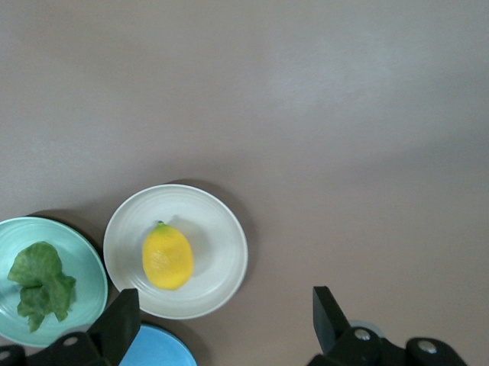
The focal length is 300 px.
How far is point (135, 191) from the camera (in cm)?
41.8
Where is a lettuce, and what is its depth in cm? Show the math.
Location: (46, 291)
Edges: (18, 253), (62, 320)
Size in the image = √((62 - 18)² + (320 - 253)²) = 80 px
Physical size ≈ 10.8 cm
Depth = focal length × physical size / size in the image = 300 × 10.8 / 80 = 40.5 cm
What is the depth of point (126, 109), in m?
0.40
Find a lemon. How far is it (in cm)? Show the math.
Location: (166, 251)
Edges: (167, 225), (167, 289)
Size in the image = 289 - 225 = 64 px
Physical size ≈ 8.3 cm
Depth = focal length × physical size / size in the image = 300 × 8.3 / 64 = 38.9 cm
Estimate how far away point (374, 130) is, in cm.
40.1
